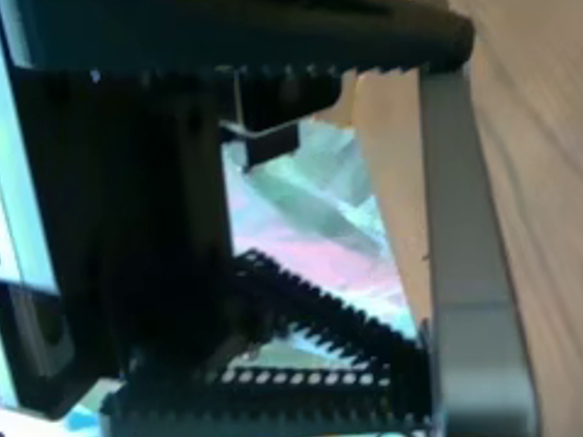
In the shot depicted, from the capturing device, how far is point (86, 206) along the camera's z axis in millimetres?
171

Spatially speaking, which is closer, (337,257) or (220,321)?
(220,321)

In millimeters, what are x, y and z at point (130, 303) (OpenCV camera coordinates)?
(-39, 20, 199)

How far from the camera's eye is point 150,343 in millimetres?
204

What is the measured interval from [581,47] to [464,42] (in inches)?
13.20

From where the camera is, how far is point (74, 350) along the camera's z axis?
7.53 inches

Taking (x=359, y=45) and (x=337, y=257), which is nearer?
(x=359, y=45)

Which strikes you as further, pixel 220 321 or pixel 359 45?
pixel 220 321

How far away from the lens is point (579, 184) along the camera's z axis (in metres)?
0.432

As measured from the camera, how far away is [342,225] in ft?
3.405

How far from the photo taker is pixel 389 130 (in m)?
0.770

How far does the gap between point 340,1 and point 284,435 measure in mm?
95

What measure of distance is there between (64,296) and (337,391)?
6.3 centimetres

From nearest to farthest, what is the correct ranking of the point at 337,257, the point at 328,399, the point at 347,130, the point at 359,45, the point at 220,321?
1. the point at 359,45
2. the point at 328,399
3. the point at 220,321
4. the point at 347,130
5. the point at 337,257

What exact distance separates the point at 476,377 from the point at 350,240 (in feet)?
3.242

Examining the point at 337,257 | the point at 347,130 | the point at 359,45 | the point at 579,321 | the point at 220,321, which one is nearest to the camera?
the point at 359,45

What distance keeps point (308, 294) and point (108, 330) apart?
5.1 cm

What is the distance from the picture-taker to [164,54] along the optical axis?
0.133 metres

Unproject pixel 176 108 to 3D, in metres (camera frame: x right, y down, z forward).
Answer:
(-0.027, -0.027, 0.192)

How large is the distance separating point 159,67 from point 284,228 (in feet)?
2.957

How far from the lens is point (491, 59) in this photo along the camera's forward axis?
545mm

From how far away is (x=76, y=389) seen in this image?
0.195 m

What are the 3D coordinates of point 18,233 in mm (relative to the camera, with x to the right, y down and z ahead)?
(-52, 3, 159)
